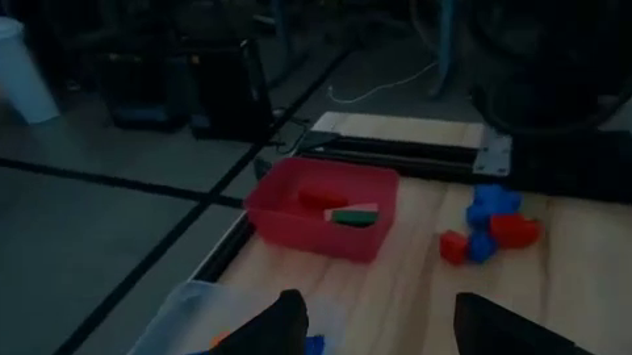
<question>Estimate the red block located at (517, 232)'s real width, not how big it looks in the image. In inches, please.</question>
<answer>Best guess: 1.6 in.</answer>
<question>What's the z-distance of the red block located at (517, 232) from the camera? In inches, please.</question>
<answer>20.6 in, roughly.</answer>
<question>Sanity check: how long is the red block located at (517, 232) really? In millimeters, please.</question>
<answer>About 66 mm, I think.</answer>
